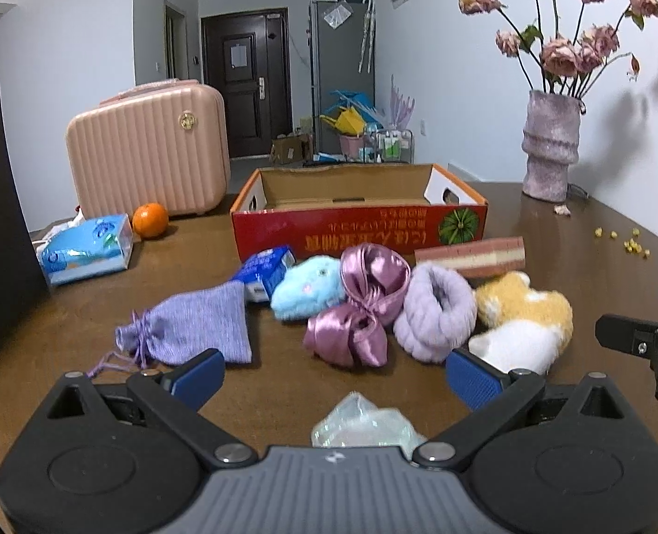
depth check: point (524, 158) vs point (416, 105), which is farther Point (416, 105) is the more distant one.
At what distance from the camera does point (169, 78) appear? Approximately 3.01m.
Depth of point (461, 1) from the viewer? 0.40m, roughly.
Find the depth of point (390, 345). Somewhere near 0.30m.
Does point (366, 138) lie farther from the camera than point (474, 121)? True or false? true
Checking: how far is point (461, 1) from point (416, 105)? I'd say 1.65m.
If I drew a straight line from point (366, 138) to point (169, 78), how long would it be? 2.38m or so.
